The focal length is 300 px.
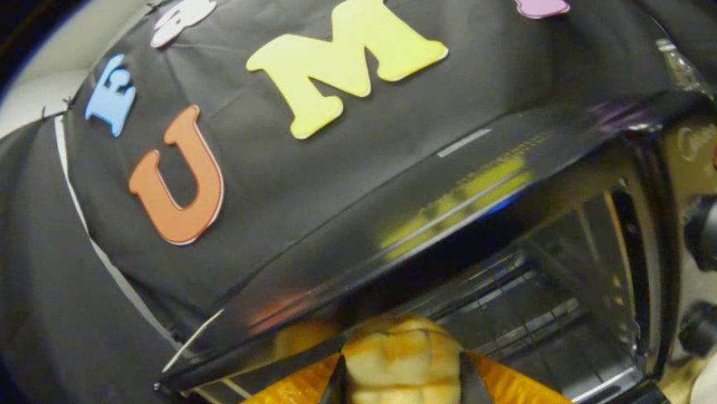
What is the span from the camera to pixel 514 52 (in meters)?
0.441

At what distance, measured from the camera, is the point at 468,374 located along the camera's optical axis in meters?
0.097

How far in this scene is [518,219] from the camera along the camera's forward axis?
7.1 centimetres

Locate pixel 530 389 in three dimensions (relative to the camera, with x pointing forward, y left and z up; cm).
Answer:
(7.4, -6.4, -7.9)

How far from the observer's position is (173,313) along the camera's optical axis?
667 mm

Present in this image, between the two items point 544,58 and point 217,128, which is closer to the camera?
point 544,58

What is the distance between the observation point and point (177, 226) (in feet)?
2.036

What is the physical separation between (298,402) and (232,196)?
1.890 ft

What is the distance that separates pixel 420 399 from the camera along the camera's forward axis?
0.298ft

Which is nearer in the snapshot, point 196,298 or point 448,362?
point 448,362

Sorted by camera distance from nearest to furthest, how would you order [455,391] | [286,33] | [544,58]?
[455,391]
[544,58]
[286,33]

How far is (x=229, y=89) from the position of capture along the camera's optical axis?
57.1 centimetres

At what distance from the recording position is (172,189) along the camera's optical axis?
61.7 centimetres

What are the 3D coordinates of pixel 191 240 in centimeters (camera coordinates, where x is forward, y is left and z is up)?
(62.2, 41.2, -8.8)

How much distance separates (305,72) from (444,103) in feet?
0.935

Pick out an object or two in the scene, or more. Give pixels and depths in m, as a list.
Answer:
- pale golden bread bun (401, 378): 0.100 m

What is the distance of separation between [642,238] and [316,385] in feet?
0.494

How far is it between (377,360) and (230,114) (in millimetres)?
629
